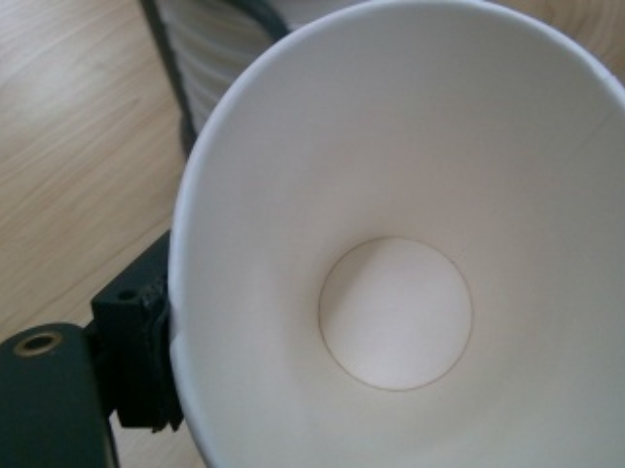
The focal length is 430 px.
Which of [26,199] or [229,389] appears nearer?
[229,389]

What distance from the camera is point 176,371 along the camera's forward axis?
0.228 ft

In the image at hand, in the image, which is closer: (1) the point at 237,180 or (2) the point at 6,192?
(1) the point at 237,180

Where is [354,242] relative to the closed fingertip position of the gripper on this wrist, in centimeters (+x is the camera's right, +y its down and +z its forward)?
(-0.4, -0.4, 4.6)

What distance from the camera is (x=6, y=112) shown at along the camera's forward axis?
0.823ft

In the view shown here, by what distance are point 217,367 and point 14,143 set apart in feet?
0.754

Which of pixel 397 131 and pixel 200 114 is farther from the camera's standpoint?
pixel 200 114

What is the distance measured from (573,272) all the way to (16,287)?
8.93 inches

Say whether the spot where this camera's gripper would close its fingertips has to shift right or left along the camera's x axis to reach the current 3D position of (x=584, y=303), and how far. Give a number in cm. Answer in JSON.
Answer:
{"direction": "right", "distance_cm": 3.4}

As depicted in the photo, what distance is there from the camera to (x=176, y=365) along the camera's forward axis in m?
0.070

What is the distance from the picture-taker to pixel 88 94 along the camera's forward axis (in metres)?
0.260

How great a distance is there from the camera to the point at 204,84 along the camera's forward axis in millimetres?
170

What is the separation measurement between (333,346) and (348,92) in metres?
0.092

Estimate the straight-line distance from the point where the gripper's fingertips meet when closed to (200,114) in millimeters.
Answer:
122

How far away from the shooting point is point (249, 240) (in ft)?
0.306

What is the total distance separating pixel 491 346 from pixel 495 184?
46 millimetres

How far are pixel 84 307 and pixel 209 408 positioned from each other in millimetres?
161

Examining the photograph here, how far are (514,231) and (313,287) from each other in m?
0.071

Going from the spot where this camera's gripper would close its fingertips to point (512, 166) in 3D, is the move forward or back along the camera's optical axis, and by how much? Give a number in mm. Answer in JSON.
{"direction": "back", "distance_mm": 19}

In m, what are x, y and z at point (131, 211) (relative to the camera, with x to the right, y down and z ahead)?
(-0.093, -0.012, 0.228)

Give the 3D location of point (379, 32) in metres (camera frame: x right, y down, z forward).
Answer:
(0.013, -0.040, 0.083)

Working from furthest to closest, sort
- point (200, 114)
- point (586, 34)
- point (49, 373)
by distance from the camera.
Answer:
1. point (586, 34)
2. point (200, 114)
3. point (49, 373)

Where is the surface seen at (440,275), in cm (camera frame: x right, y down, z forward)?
(4.6, 1.5, 14.9)

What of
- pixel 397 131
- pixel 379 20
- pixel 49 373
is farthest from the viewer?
pixel 397 131

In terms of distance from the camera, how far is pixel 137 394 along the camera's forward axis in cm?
7.1

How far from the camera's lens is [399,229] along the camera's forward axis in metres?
0.151

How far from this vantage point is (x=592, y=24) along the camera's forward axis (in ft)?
1.091
